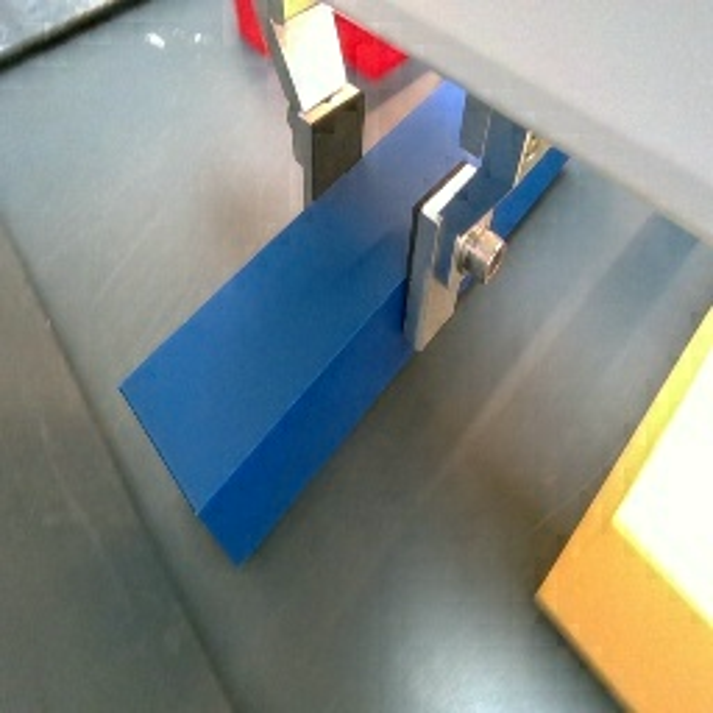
Estimate the camera's range to the spot at (98, 449).
5.5 inches
How much is the distance from the spot at (474, 232) to the spot at (330, 90)?
2.4 inches
Report the depth value at the spot at (360, 494).
5.7 inches
Is the spot at (87, 577) or the spot at (296, 494) the nearer one?
the spot at (87, 577)
